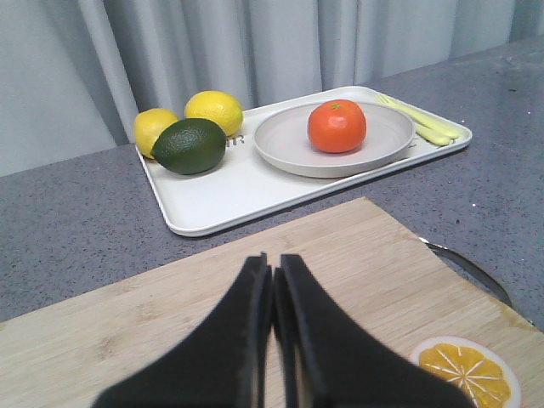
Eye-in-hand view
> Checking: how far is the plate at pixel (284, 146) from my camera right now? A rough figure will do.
55 cm
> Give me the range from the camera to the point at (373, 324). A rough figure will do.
27 cm
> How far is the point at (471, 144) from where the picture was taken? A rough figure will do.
51 cm
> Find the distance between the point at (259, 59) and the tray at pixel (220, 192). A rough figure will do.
31 cm
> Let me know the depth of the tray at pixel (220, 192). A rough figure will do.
46 cm
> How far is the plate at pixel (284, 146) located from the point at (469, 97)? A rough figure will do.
31 cm
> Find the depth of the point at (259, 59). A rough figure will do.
68 cm
